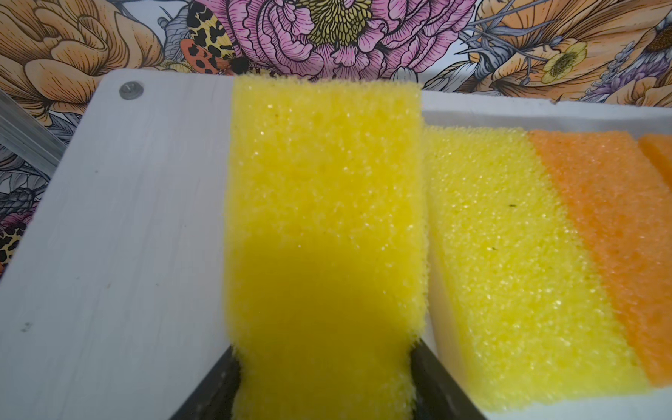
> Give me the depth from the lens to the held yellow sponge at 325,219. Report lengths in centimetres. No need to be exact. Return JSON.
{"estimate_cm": 8}
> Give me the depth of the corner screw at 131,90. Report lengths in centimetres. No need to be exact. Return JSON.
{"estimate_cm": 15}
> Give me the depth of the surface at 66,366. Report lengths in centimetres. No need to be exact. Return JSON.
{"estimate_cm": 9}
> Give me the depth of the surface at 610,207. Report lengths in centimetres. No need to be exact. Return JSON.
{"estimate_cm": 13}
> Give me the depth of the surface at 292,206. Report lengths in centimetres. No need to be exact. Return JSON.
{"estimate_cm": 8}
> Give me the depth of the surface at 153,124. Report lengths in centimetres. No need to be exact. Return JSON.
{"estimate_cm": 14}
